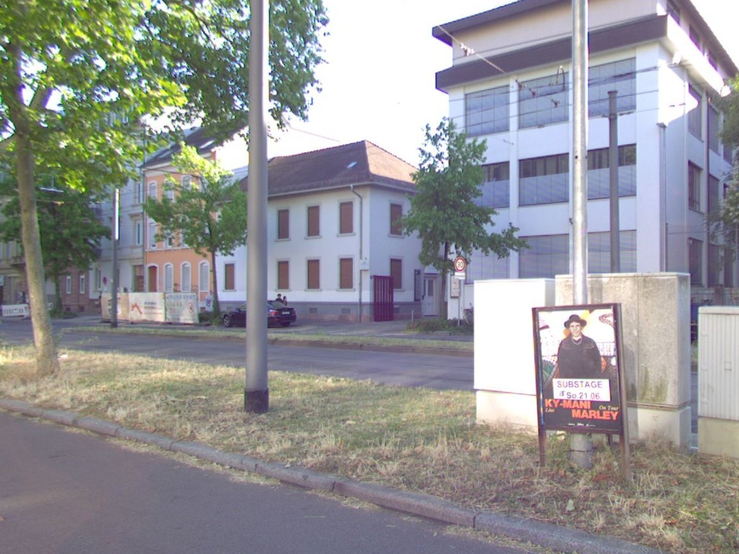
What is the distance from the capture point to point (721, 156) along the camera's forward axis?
3489 centimetres

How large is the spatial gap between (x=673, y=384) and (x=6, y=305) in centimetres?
7745

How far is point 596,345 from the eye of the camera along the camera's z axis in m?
4.24

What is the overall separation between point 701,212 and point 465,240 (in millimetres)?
14599

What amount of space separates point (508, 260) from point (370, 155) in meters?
15.2

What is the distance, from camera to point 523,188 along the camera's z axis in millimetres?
30533

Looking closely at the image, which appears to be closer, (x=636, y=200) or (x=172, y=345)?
(x=172, y=345)

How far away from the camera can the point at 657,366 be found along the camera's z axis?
5039 millimetres

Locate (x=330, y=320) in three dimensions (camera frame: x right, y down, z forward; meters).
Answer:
(-2.23, 2.56, 39.11)

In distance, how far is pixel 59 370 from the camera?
10.8 meters

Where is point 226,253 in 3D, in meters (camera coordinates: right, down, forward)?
(-8.33, -1.36, 39.30)

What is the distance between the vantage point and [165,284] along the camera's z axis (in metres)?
51.7

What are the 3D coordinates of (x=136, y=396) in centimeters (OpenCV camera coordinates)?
(-290, 146, 847)

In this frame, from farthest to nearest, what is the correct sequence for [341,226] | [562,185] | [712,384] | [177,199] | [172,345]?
[177,199]
[341,226]
[562,185]
[172,345]
[712,384]

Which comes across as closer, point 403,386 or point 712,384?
point 712,384

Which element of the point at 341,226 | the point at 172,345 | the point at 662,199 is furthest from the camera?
the point at 341,226

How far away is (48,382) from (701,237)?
1208 inches

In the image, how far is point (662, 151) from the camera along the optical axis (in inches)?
1044

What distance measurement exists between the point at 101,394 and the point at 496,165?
25981 millimetres

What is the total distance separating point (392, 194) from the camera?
38.9 meters

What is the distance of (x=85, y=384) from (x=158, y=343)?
16144 millimetres

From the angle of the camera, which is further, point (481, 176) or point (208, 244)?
point (208, 244)

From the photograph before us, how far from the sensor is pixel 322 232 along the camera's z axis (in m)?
39.8
